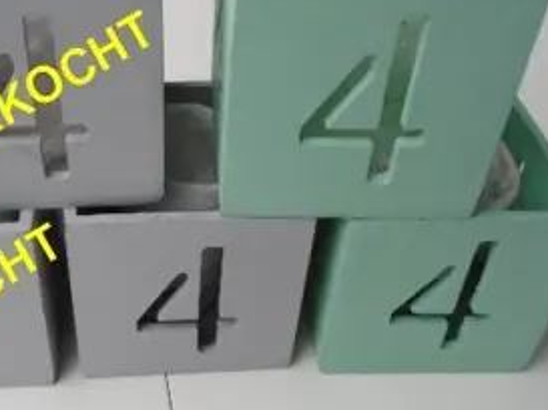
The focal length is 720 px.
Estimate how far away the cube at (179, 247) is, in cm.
42.6
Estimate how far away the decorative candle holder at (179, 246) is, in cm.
42.6
